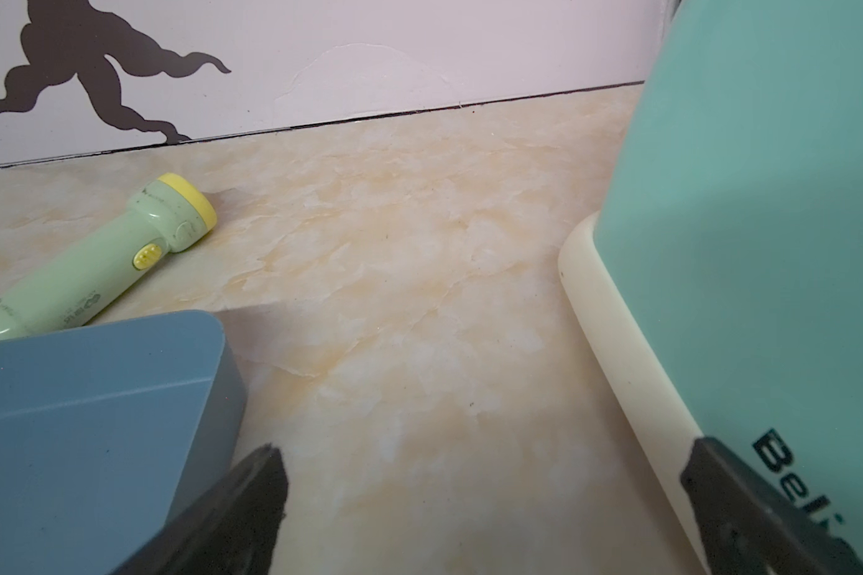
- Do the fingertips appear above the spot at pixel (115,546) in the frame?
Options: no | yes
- yes
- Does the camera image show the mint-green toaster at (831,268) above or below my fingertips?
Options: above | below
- above
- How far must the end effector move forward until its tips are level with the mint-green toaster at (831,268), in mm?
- 21 mm
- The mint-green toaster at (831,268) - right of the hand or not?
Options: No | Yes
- Yes
